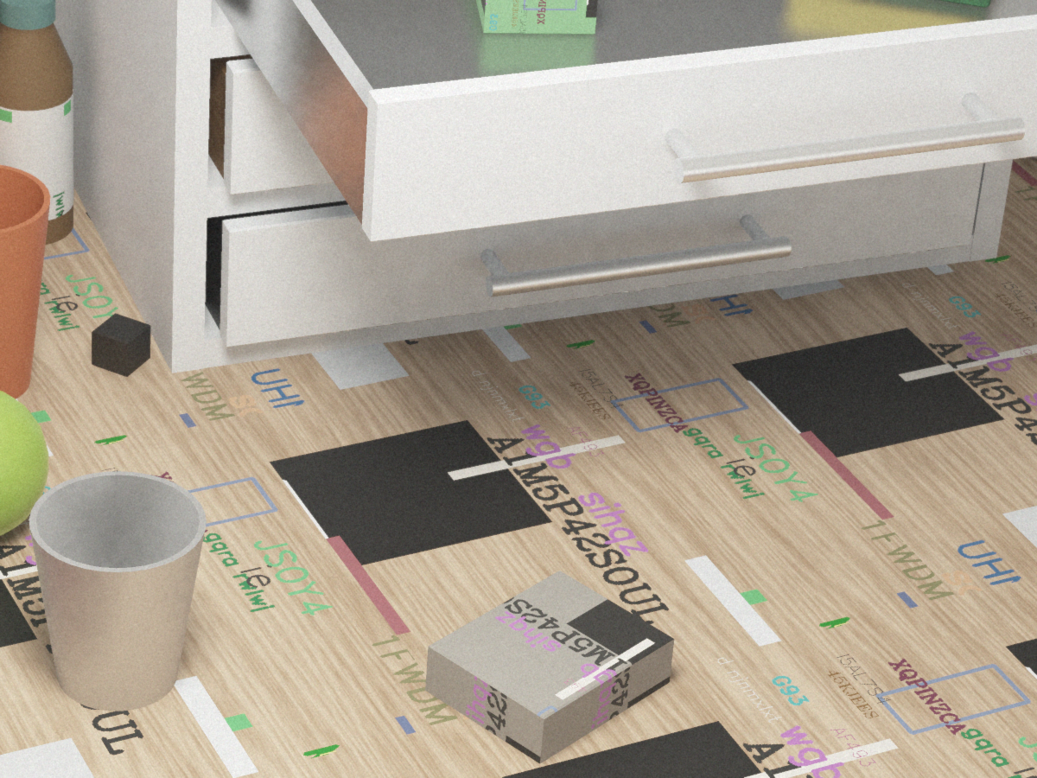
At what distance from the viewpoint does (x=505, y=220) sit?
4.865 feet

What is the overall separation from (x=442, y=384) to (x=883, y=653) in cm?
29.7

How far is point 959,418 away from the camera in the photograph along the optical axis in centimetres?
174.3

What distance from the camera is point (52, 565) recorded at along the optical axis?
1.45m

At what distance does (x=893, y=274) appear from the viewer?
6.114 ft

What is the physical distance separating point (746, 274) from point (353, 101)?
405 mm

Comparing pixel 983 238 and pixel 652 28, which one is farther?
pixel 983 238

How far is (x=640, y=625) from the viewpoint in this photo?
1528mm

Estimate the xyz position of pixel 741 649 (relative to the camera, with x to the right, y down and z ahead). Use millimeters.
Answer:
(103, 121, 1562)

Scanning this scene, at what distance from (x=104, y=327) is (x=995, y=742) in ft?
1.67

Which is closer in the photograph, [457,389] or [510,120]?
[510,120]

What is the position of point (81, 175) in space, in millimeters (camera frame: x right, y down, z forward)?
(-241, -118, 1861)

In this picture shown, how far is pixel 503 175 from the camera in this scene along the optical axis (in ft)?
4.82

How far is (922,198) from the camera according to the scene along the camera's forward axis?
1830 millimetres

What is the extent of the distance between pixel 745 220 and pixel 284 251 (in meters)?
0.26

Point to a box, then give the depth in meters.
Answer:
[549,666], 1.498 meters

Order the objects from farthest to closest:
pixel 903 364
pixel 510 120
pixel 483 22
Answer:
pixel 903 364 > pixel 483 22 > pixel 510 120

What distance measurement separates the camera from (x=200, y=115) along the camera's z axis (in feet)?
5.42
